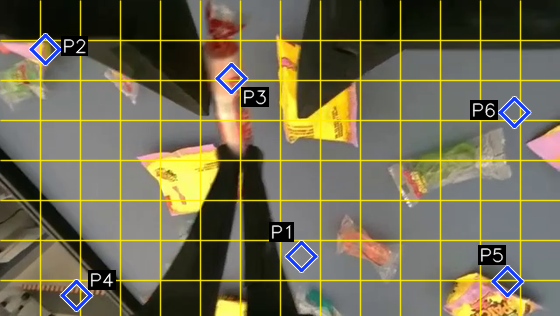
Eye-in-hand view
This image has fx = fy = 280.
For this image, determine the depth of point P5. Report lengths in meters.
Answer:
Roughly 0.265m
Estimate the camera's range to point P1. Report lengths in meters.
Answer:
Roughly 0.312m
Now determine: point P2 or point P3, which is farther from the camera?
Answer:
Point P2
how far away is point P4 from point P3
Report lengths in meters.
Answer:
Roughly 3.354m
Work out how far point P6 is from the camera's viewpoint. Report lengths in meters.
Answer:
Roughly 0.189m
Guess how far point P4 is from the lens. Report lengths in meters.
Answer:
Roughly 2.582m
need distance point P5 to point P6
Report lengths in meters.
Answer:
Roughly 0.176m
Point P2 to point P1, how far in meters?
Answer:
Roughly 0.306m
